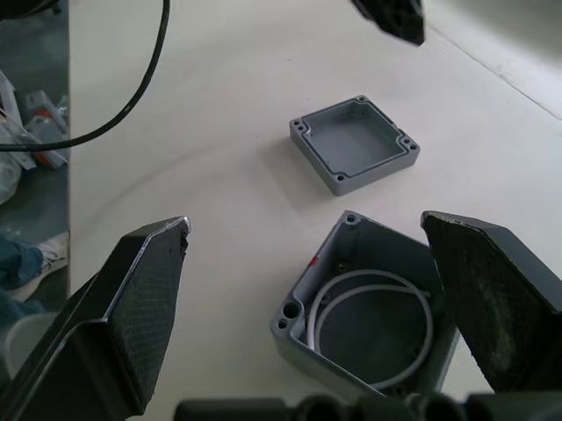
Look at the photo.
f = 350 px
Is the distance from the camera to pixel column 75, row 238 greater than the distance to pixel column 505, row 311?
yes

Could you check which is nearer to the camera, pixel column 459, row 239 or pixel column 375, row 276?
pixel column 459, row 239

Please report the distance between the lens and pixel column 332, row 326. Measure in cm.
19.3 cm

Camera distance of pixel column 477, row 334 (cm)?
7.5 cm

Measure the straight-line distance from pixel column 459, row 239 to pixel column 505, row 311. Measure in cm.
2.1 cm

